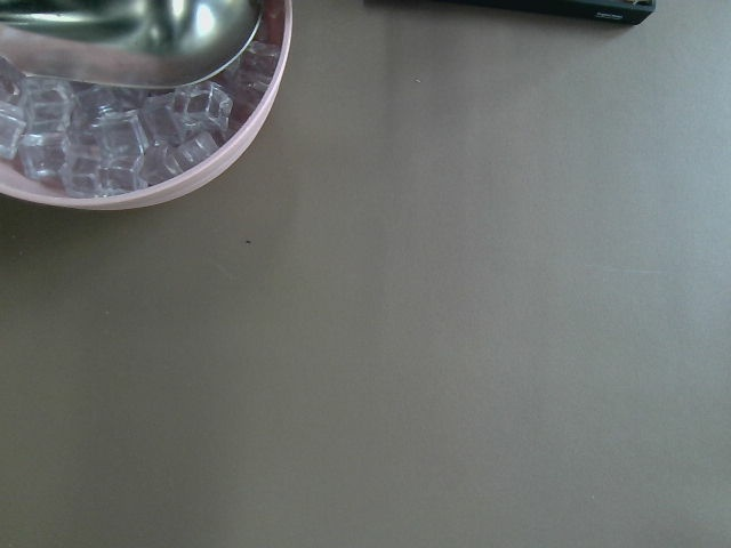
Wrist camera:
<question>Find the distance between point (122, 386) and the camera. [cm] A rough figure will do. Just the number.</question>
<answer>33</answer>
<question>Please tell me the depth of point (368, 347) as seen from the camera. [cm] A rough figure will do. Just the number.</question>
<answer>35</answer>
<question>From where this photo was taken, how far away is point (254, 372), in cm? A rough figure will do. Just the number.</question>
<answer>34</answer>
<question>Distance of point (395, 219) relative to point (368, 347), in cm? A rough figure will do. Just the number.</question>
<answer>9</answer>
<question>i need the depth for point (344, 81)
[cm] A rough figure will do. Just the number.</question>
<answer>37</answer>
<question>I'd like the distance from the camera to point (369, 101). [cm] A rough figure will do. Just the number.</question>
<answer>37</answer>
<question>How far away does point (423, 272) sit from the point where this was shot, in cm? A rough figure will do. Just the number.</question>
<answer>36</answer>
